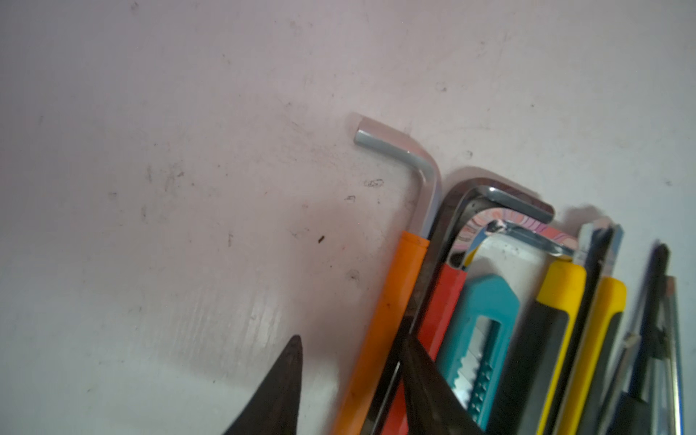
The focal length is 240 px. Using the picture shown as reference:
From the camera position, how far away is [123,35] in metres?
0.10

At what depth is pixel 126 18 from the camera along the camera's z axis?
0.10 m

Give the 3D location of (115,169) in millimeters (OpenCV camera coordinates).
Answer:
(-95, -17, 98)

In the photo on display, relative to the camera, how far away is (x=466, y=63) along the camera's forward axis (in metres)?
0.10

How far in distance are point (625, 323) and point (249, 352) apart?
176 mm

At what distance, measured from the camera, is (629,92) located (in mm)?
110

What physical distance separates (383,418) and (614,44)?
7.24 inches

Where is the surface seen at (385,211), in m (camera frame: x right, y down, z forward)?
(0.016, -0.001, 0.106)

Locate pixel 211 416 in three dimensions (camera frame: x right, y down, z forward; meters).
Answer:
(-0.060, 0.082, 0.105)

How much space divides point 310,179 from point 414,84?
0.192 ft

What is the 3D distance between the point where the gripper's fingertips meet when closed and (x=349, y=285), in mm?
25

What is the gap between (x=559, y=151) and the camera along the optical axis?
0.357 ft

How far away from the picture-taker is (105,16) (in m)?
0.10

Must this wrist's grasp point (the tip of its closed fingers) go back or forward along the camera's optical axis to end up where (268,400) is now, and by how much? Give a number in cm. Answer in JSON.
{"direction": "back", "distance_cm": 3.0}

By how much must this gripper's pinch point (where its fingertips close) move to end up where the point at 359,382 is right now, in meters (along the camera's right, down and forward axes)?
(0.005, 0.014, 0.006)

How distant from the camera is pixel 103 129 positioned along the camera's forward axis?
9.7 cm

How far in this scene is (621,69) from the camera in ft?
0.36

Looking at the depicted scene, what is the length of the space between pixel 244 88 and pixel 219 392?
121 millimetres

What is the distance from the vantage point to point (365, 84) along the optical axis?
102mm

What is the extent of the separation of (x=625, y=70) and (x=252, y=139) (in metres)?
0.17

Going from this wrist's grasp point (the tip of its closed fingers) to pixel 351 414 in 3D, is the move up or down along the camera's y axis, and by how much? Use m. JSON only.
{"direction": "down", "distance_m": 0.027}

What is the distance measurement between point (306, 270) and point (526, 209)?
0.315 feet
